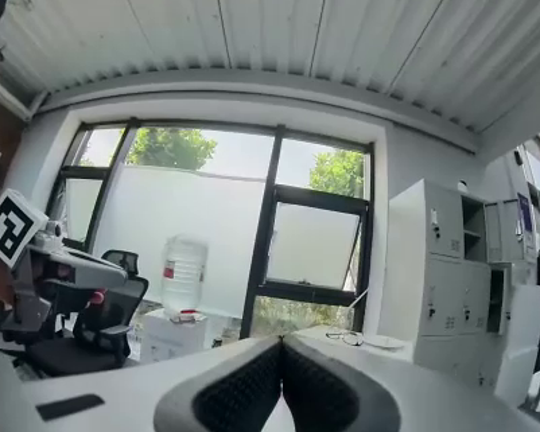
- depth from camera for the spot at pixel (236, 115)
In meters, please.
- I'd estimate 1.877 m.
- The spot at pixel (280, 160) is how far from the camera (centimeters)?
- Maybe 192.6 cm.
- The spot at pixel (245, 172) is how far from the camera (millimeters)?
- The camera is 1865 mm from the spot at pixel (245, 172).
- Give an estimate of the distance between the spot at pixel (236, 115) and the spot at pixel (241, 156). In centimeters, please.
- Somewhere around 41.5 cm.
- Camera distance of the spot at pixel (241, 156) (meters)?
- I'd say 1.919 m.
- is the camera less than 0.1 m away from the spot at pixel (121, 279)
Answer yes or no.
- No
